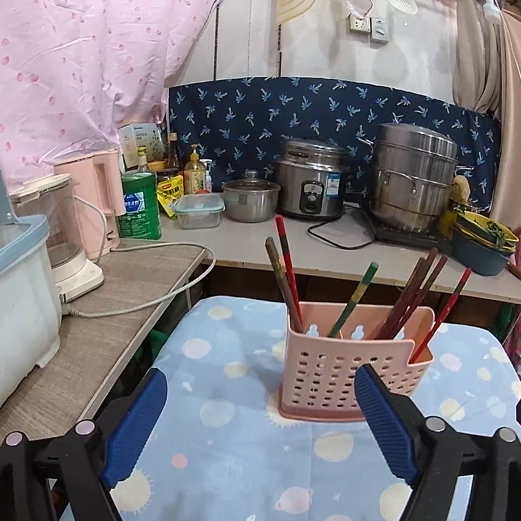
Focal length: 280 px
> Suppose a radar at the camera lens pinged once. Would the echo off the pink electric kettle arrive before the echo off the steel rice cooker?
yes
> First claim: the pink electric kettle is not nearer the camera than the steel rice cooker. Second claim: the steel rice cooker is not nearer the camera than the pink electric kettle. Which is mistaken, the second claim or the first claim?
the first claim
> If I drag the tall stacked steel steamer straight toward the steel rice cooker, which way does it move in the image, right or left?
left
> If this photo were rotated 90 degrees clockwise, would the pink electric kettle end up nearer the top or bottom?
top
> If a cursor moved straight across the picture from left to right, would it pass the steel rice cooker before the tall stacked steel steamer?
yes
